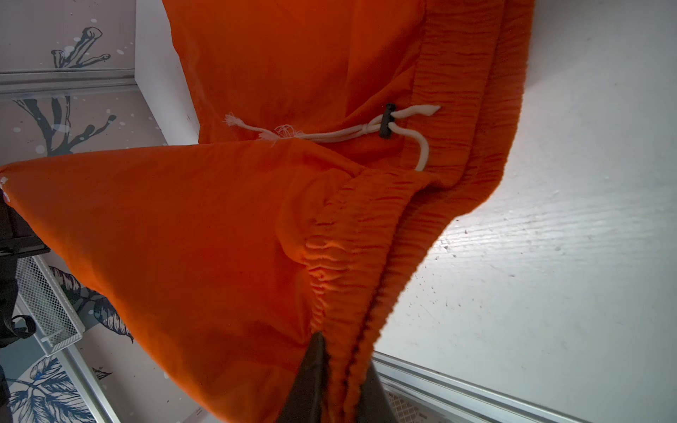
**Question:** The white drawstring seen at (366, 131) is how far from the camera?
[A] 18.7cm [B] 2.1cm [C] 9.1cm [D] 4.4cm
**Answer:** A

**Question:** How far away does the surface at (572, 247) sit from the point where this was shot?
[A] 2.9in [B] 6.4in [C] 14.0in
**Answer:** B

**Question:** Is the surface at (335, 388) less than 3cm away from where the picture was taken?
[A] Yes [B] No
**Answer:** B

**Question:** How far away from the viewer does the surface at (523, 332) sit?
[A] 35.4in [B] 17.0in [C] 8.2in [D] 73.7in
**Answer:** C

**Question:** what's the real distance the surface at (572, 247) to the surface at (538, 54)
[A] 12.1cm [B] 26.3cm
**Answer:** A

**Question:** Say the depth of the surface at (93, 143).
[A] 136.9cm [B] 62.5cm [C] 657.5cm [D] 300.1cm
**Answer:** B

